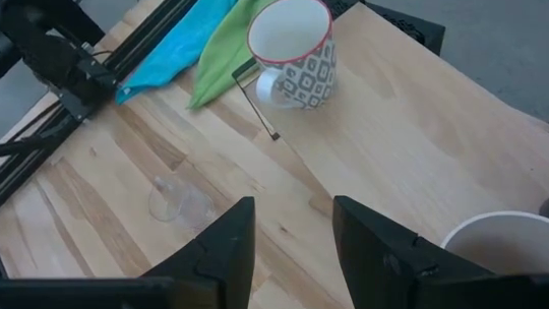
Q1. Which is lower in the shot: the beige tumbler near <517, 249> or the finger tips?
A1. The beige tumbler near <517, 249>.

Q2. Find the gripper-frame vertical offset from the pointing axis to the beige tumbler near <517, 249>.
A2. Down 7.2 centimetres.

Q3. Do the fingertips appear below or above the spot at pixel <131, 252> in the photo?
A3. Above.

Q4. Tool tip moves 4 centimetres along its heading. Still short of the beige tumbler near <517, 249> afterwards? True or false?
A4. True.

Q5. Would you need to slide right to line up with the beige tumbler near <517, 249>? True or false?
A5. True.

